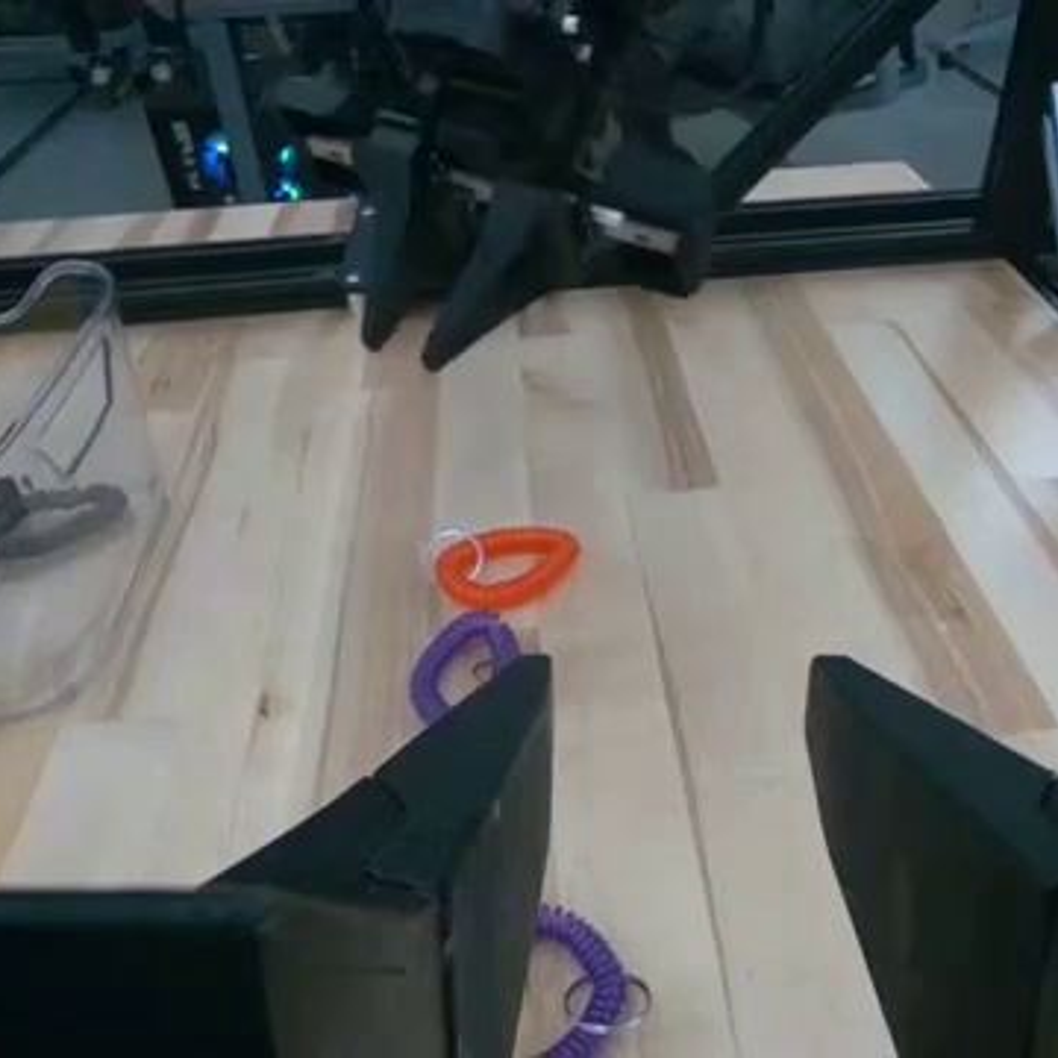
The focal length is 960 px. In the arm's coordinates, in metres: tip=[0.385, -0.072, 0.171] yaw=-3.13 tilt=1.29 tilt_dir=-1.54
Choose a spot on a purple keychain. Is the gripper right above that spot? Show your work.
Purple keychain: pixel (565, 927)
Where the gripper would land: below the picture
Offset right in the picture ~ -0.035 m
Offset up in the picture ~ 0.080 m
Picture right, in the arm's axes = (cos(yaw), sin(yaw)) = (cos(-3.13), sin(-3.13)) = (-1.000, -0.012)
Picture up, in the arm's axes = (-sin(yaw), cos(yaw)) = (0.012, -1.000)
Move = offset right * picture right + offset up * picture up = -0.035 * (-1.000, -0.012) + 0.080 * (0.012, -1.000) = (0.036, -0.080) m
New position = tip + move = (0.385, -0.072) + (0.036, -0.080) = (0.421, -0.152) m
Length of the move = sqrt(0.036**2 + (-0.080)**2) = 0.088 m
Lined up (within 0.02 m)? 0.088 >= 0.02, so no
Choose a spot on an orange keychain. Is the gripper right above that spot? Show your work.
Orange keychain: pixel (539, 542)
Where the gripper would land: below the picture
Offset right in the picture ~ -0.050 m
Offset up in the picture ~ 0.253 m
Picture right, in the arm's axes = (cos(yaw), sin(yaw)) = (cos(-3.13), sin(-3.13)) = (-1.000, -0.012)
Picture up, in the arm's axes = (-sin(yaw), cos(yaw)) = (0.012, -1.000)
Move = offset right * picture right + offset up * picture up = -0.050 * (-1.000, -0.012) + 0.253 * (0.012, -1.000) = (0.053, -0.252) m
New position = tip + move = (0.385, -0.072) + (0.053, -0.252) = (0.438, -0.324) m
Length of the move = sqrt(0.053**2 + (-0.252)**2) = 0.258 m
Lined up (within 0.02 m)? 0.258 >= 0.02, so no
